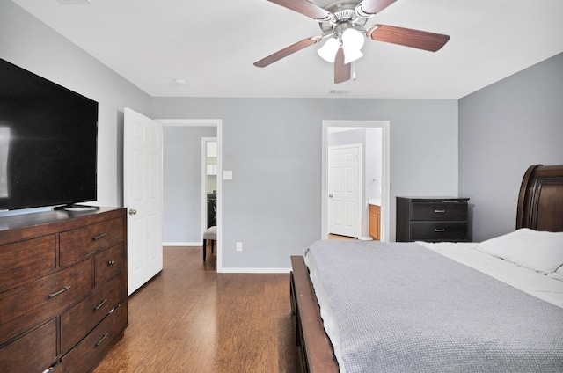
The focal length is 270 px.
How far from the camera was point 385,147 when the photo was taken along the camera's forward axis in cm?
366

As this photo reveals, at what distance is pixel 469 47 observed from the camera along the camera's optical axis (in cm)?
227

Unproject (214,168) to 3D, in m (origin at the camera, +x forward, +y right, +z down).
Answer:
(5.35, -1.34, -0.36)

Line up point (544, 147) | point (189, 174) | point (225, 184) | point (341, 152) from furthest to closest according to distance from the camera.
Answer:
point (341, 152) > point (189, 174) > point (225, 184) > point (544, 147)

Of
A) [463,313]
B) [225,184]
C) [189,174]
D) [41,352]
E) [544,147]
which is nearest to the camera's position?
[463,313]

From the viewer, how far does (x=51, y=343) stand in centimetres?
138

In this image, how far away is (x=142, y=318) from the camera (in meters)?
2.44

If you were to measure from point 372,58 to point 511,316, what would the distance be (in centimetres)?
222

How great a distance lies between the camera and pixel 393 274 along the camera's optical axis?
1529 millimetres

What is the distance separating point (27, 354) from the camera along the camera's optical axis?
1248 millimetres

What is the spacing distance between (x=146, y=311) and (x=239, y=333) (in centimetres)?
102

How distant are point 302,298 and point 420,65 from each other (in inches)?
96.4

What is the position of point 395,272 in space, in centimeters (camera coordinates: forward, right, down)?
(156, 66, 50)

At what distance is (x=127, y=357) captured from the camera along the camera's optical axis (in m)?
1.89

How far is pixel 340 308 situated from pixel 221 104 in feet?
10.3

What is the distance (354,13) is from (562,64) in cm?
217

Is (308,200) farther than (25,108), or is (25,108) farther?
(308,200)

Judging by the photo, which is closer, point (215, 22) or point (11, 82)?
point (11, 82)

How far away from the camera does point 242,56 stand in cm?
245

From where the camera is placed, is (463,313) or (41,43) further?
(41,43)

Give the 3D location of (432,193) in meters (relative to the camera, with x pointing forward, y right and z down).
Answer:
(3.68, 2.07, 0.10)

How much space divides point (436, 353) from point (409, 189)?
308 cm

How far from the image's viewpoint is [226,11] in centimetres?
179
